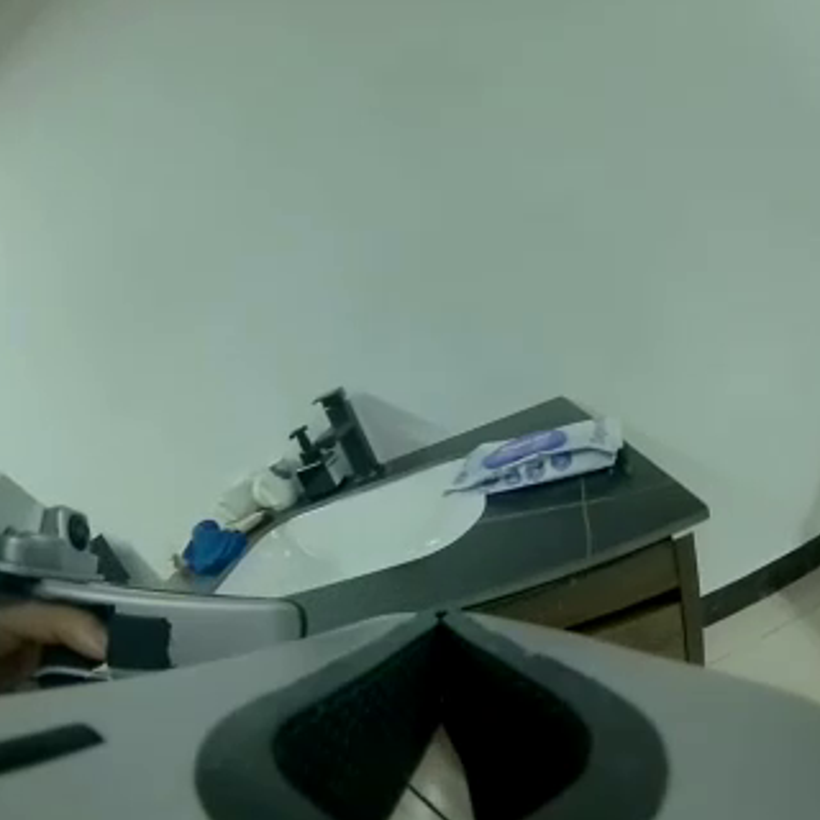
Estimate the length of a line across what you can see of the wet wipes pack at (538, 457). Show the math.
Actual size ≈ 21.2 cm
Endpoints: (457, 477), (621, 438)
Apparent size = √((621 - 457)² + (477 - 438)²) = 169 px
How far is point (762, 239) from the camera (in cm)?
63.4
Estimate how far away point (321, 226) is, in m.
0.658
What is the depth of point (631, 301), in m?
0.683
